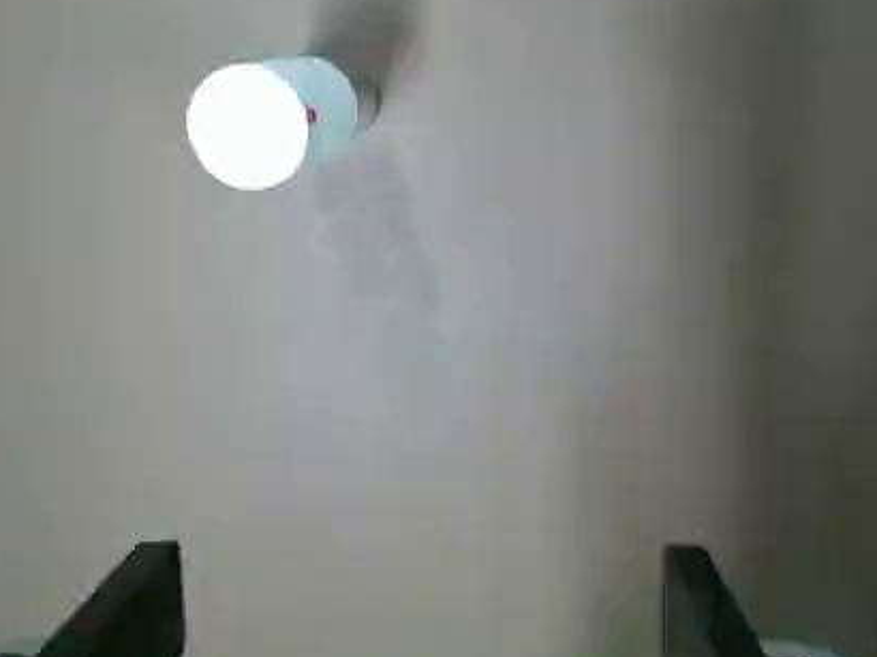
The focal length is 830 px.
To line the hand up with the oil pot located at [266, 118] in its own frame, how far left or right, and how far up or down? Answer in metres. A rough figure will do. The alignment correction needed for the oil pot located at [266, 118] in gripper coordinates is 0.10 metres left and 0.10 metres up.
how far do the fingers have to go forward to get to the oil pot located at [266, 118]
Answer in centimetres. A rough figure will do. In the gripper's forward direction, the gap from the tips to the oil pot located at [266, 118] measures 26 centimetres.
